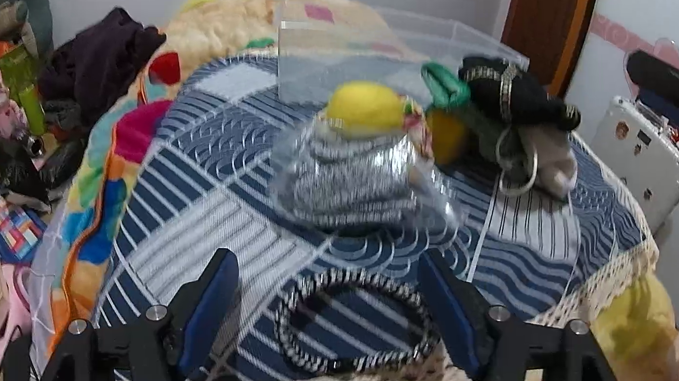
Give me the depth of the black cap. Round it. approximately 16 cm
Estimate the physical length of the yellow toy from the picture. Round it. approximately 5 cm
